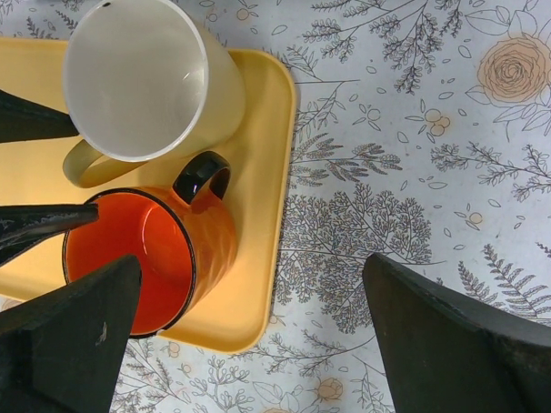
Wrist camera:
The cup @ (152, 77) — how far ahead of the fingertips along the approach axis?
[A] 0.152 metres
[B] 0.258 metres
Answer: [A] 0.152 metres
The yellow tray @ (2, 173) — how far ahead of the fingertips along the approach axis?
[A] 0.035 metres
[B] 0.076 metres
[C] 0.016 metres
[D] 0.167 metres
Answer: [D] 0.167 metres
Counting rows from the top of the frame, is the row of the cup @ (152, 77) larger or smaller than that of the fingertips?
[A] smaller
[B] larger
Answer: [A] smaller
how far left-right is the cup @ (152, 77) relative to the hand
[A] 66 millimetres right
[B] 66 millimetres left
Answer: [B] 66 millimetres left
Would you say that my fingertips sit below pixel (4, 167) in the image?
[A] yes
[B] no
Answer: [A] yes
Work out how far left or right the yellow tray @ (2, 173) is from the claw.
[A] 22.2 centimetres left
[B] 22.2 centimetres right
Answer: [A] 22.2 centimetres left
